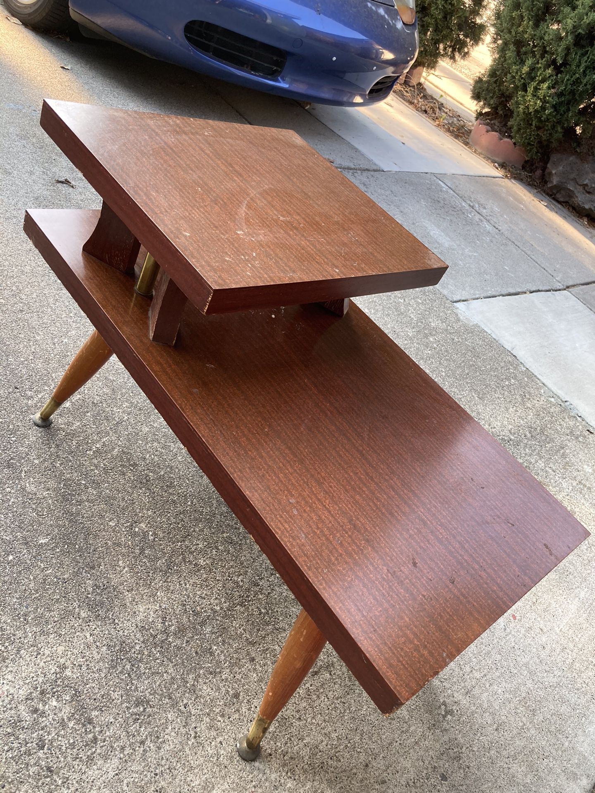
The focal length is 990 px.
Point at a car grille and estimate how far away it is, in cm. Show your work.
Location: (236, 48)
Edge pixels: (184, 29), (283, 67)
Apparent size = sqrt((283 - 184)**2 + (67 - 29)**2) = 106 px
Physical size ~ 36.2 cm
Distance = focal length * physical size / apparent size = 990 * 36.2 / 106 = 338.1 cm
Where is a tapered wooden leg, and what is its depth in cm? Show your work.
Location: (283, 680)
Edge pixels: (243, 759), (312, 621)
Apparent size = sqrt((312 - 243)**2 + (759 - 621)**2) = 154 px
Physical size ~ 26.2 cm
Distance = focal length * physical size / apparent size = 990 * 26.2 / 154 = 168.4 cm
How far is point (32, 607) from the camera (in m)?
1.808
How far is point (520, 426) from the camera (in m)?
2.966
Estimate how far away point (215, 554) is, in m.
2.074
